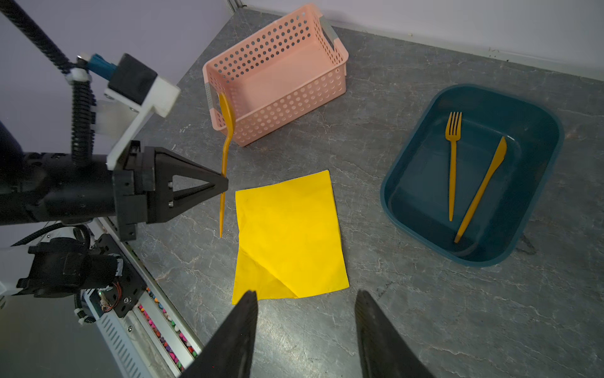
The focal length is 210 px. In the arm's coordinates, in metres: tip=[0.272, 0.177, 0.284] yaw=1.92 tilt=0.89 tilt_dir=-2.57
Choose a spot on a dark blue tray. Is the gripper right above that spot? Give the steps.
Dark blue tray: pixel (419, 183)
Spot straight below the gripper: (348, 283)
Error right in the picture ≈ 0.132 m
Error up in the picture ≈ 0.146 m
Picture right, in the arm's axes = (cos(yaw), sin(yaw)) = (cos(1.92), sin(1.92)) = (-0.342, 0.940)
Picture up, in the arm's axes = (-sin(yaw), cos(yaw)) = (-0.940, -0.342)
Move = error right · picture right + error up · picture up = 0.132 · (-0.342, 0.940) + 0.146 · (-0.940, -0.342) = (-0.182, 0.074) m
New position = tip + move = (0.272, 0.177) + (-0.182, 0.074) = (0.090, 0.251) m
Distance to move = √((-0.182)² + 0.074²) = 0.196 m
Lined up (within 0.02 m)? 0.196 ≥ 0.02, so no
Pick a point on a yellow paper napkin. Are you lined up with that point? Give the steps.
Yellow paper napkin: pixel (287, 236)
Spot straight below the gripper: (348, 283)
Error right in the picture ≈ -0.105 m
Error up in the picture ≈ 0.074 m
Picture right, in the arm's axes = (cos(yaw), sin(yaw)) = (cos(1.92), sin(1.92)) = (-0.342, 0.940)
Picture up, in the arm's axes = (-sin(yaw), cos(yaw)) = (-0.940, -0.342)
Move = error right · picture right + error up · picture up = -0.105 · (-0.342, 0.940) + 0.074 · (-0.940, -0.342) = (-0.034, -0.124) m
New position = tip + move = (0.272, 0.177) + (-0.034, -0.124) = (0.238, 0.053) m
Distance to move = √((-0.034)² + (-0.124)²) = 0.129 m
Lined up (within 0.02 m)? 0.129 ≥ 0.02, so no
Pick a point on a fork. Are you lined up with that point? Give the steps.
Fork: pixel (453, 163)
Spot straight below the gripper: (348, 283)
Error right in the picture ≈ 0.187 m
Error up in the picture ≈ 0.169 m
Picture right, in the arm's axes = (cos(yaw), sin(yaw)) = (cos(1.92), sin(1.92)) = (-0.342, 0.940)
Picture up, in the arm's axes = (-sin(yaw), cos(yaw)) = (-0.940, -0.342)
Move = error right · picture right + error up · picture up = 0.187 · (-0.342, 0.940) + 0.169 · (-0.940, -0.342) = (-0.223, 0.118) m
New position = tip + move = (0.272, 0.177) + (-0.223, 0.118) = (0.049, 0.295) m
Distance to move = √((-0.223)² + 0.118²) = 0.252 m
Lined up (within 0.02 m)? 0.252 ≥ 0.02, so no
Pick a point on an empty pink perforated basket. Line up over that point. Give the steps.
Empty pink perforated basket: pixel (287, 108)
Spot straight below the gripper: (348, 283)
Error right in the picture ≈ -0.095 m
Error up in the picture ≈ 0.312 m
Picture right, in the arm's axes = (cos(yaw), sin(yaw)) = (cos(1.92), sin(1.92)) = (-0.342, 0.940)
Picture up, in the arm's axes = (-sin(yaw), cos(yaw)) = (-0.940, -0.342)
Move = error right · picture right + error up · picture up = -0.095 · (-0.342, 0.940) + 0.312 · (-0.940, -0.342) = (-0.261, -0.196) m
New position = tip + move = (0.272, 0.177) + (-0.261, -0.196) = (0.011, -0.019) m
Distance to move = √((-0.261)² + (-0.196)²) = 0.326 m
Already lined up (within 0.02 m)? 0.326 ≥ 0.02, so no
